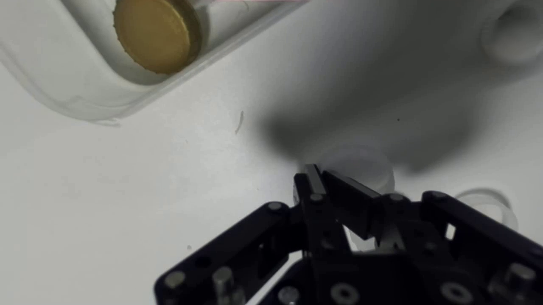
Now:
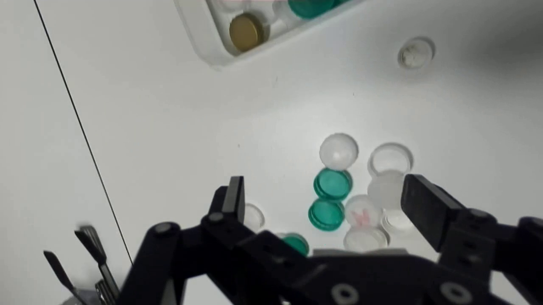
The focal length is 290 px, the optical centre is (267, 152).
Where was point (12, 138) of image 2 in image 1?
out of view
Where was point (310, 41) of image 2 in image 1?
[301, 33]
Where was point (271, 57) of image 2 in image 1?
[223, 78]
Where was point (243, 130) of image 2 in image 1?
[193, 219]
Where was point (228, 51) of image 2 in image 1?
[125, 79]
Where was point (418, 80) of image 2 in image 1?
[518, 77]
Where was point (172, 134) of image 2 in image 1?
[47, 251]
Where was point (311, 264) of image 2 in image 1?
on the gripper
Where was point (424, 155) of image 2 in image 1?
[529, 199]
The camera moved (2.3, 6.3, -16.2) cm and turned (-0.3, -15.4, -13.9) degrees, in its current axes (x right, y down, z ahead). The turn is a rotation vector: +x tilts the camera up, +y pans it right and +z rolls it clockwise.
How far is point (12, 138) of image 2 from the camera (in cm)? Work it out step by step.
In image 1: out of view, so can't triangulate
Estimated depth ≈ 57.9 cm
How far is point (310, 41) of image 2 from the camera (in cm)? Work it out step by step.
In image 1: (301, 33)
Lens distortion: small
Corrected for the turn = (301, 33) rotated by (0.3, 15.4, 13.9) degrees = (416, 44)
Disparity in x = 416 - 310 = 106 px
Pixels from centre = 416 - 267 = 149 px
Depth = (focal length * move right - pixels from centre * move ahead) / disparity = (290 * 2.3 - 149 * (-16.2)) / 106 = (667 - (-2413.8)) / 106 = 3080.8 / 106 = 29.1 cm
